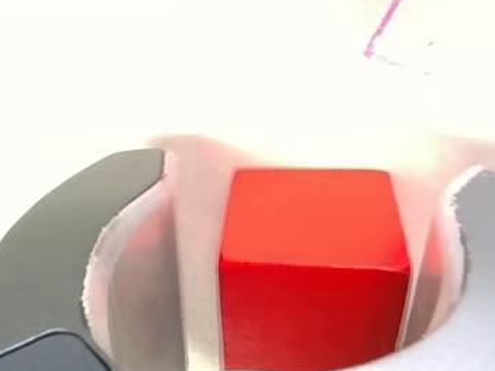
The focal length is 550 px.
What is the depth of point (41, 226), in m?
0.093
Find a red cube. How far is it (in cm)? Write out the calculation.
Position in the image: (312, 265)
Edges: (219, 272), (409, 272)
Apparent size = 409 - 219 = 190 px
True size ≈ 3.7 cm
Depth = focal length × true size / apparent size = 550 × 3.7 / 190 = 10.7 cm
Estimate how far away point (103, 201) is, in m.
0.097
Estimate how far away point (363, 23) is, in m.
0.123
